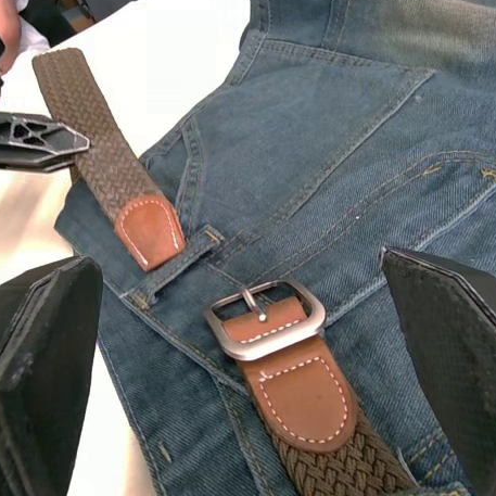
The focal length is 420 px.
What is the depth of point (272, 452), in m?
0.133
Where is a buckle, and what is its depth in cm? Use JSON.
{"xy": [272, 343], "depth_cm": 14.7}
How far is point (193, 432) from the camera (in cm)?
14.9
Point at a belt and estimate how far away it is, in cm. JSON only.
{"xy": [332, 453], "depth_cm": 12.2}
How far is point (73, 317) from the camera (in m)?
0.076
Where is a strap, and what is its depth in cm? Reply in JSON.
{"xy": [144, 218], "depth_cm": 21.3}
